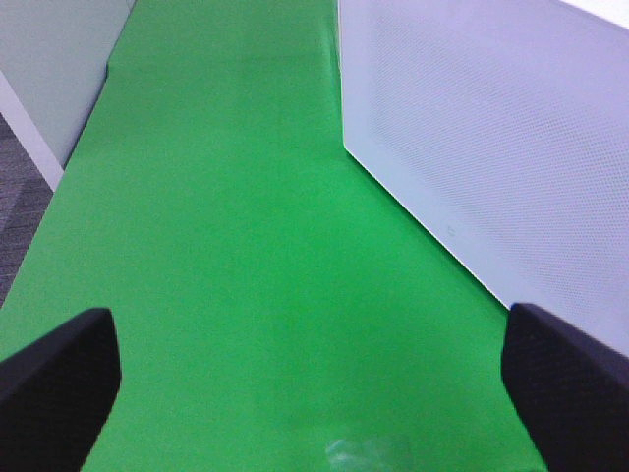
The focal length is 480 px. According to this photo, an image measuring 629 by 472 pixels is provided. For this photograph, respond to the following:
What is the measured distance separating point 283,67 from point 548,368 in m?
0.69

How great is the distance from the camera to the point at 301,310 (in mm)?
431

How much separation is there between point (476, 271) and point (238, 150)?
1.048 ft

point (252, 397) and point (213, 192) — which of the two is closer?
point (252, 397)

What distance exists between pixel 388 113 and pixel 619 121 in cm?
22.3

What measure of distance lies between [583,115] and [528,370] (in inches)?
8.23

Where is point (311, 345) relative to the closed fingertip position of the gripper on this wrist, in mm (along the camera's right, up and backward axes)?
(-1, -78, -286)

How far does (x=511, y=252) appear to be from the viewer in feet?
1.22

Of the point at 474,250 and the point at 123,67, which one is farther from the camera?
the point at 123,67

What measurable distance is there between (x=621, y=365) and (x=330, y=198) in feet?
1.44

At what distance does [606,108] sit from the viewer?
0.26 meters

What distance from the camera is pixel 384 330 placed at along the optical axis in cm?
41.0

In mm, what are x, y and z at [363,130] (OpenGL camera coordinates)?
(53, 89, -511)

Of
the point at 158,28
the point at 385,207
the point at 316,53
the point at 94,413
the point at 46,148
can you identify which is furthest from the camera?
the point at 158,28

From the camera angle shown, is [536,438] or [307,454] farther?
[307,454]

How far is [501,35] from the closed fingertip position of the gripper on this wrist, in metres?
0.25

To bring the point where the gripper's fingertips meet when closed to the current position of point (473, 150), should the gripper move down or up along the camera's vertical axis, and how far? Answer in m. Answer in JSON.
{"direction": "up", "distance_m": 0.079}

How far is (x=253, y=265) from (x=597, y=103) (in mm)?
317

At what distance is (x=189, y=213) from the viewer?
530mm

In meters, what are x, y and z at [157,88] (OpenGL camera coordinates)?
(-0.230, 0.188, -0.723)

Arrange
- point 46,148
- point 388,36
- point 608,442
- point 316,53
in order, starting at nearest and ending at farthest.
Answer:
point 608,442
point 388,36
point 46,148
point 316,53

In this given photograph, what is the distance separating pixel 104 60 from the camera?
80.7 centimetres

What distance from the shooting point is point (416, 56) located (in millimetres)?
381

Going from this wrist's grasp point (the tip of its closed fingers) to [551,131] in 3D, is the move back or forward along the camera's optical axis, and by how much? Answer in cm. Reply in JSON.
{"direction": "forward", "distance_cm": 17.1}

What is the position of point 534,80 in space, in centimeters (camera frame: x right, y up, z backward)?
(13.1, 7.9, -28.9)

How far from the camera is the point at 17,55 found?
1.902ft

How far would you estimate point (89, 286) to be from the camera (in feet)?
1.55
